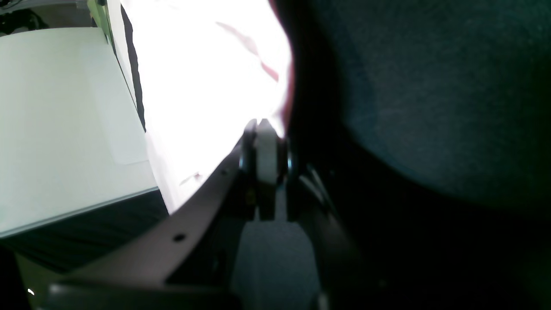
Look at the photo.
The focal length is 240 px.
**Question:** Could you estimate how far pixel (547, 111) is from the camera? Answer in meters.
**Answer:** 0.051

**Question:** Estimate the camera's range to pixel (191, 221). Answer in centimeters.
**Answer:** 6.3

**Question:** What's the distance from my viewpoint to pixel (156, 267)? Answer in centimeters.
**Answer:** 4.9

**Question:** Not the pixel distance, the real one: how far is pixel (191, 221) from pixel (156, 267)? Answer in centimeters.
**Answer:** 1.5

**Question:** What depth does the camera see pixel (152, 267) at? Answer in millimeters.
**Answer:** 49

